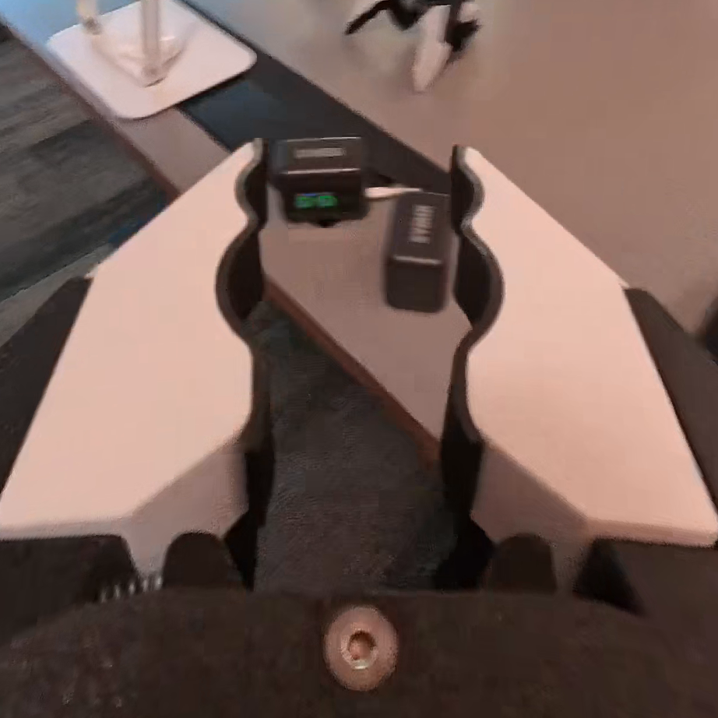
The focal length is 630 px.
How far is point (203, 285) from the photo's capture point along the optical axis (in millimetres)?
92

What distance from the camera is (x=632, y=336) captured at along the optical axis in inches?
3.36

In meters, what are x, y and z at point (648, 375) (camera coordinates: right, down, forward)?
(0.036, 0.001, 0.081)

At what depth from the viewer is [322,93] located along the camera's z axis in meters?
0.628

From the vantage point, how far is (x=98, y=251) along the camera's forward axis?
155.1 cm

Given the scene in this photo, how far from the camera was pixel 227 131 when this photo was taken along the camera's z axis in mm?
598

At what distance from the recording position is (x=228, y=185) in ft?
0.364

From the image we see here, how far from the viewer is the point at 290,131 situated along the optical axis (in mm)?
598

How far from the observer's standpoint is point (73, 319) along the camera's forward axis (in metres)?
0.087

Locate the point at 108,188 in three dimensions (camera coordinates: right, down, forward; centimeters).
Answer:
(-68.3, -48.0, 165.8)

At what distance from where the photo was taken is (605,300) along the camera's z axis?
0.090m

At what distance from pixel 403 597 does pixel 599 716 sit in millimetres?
16

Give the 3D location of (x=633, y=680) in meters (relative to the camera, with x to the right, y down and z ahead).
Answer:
(0.021, 0.023, 0.055)
